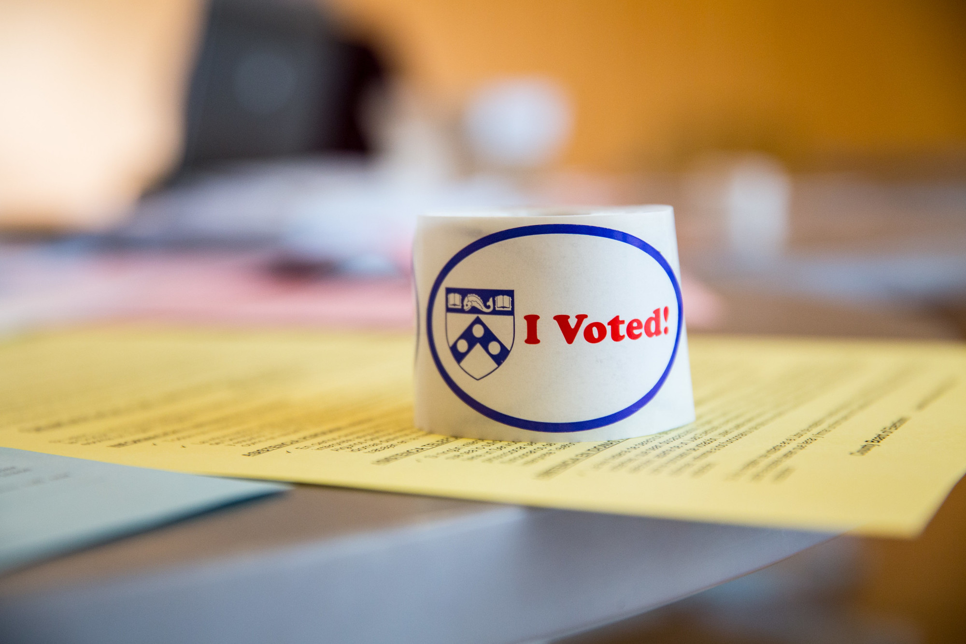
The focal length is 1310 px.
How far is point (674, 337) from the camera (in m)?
0.27
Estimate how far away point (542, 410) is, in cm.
26.0
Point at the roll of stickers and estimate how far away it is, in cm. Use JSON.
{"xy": [550, 324], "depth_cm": 26.0}
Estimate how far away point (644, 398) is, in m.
0.27
